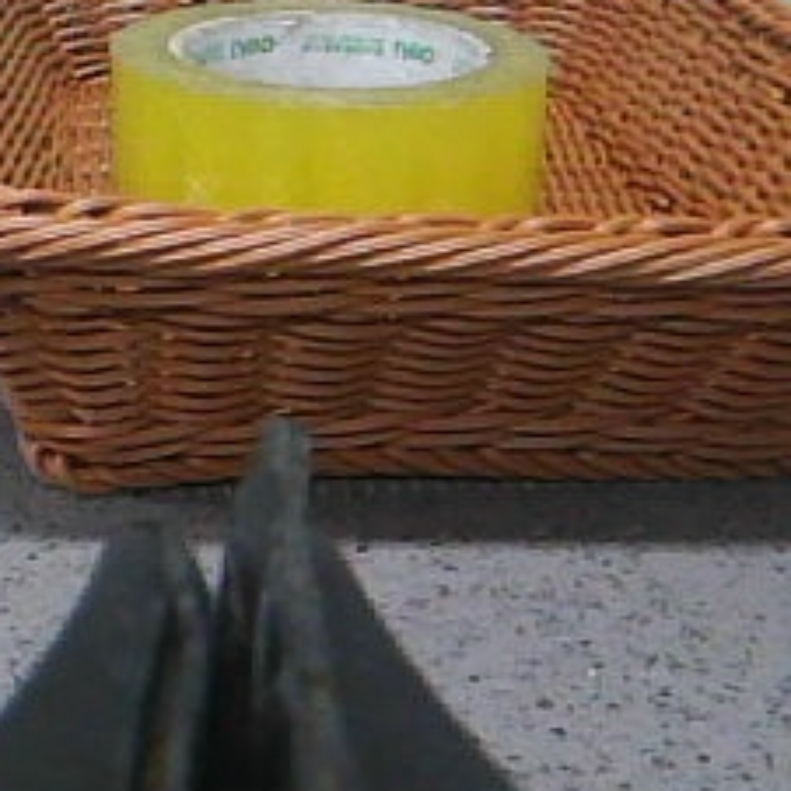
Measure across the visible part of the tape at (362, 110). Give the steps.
True size ≈ 10.4 cm
Opposite edges: (113, 106), (544, 106)
Size in the image = 544 − 113 = 431 px
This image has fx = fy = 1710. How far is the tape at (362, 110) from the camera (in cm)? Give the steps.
Depth = focal length × true size / size in the image = 1710 × 10.4 / 431 = 41.3 cm
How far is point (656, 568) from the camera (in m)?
0.325
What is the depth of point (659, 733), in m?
0.277
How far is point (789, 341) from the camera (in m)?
0.318
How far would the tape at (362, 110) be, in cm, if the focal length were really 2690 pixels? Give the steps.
Depth = focal length × true size / size in the image = 2690 × 10.4 / 431 = 64.9 cm
